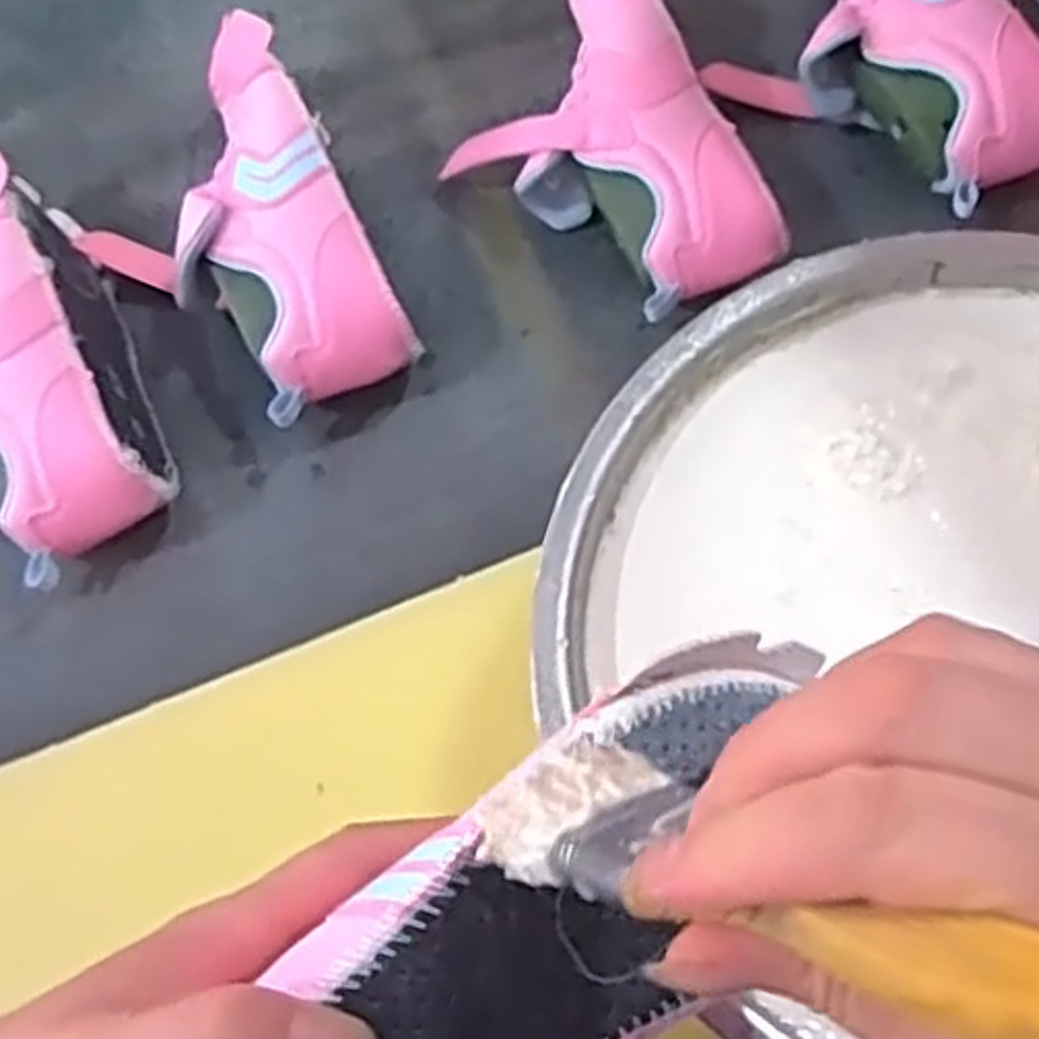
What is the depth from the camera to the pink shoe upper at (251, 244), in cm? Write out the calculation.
Edges: (227, 12), (404, 369)
Real size across the line of sight ≈ 20.9 cm
Size in pixels = √((404 - 227)² + (369 - 12)²) = 398 px
Focal length ≈ 1200 px
Distance = focal length × real size / size in pixels = 1200 × 20.9 / 398 = 63.0 cm
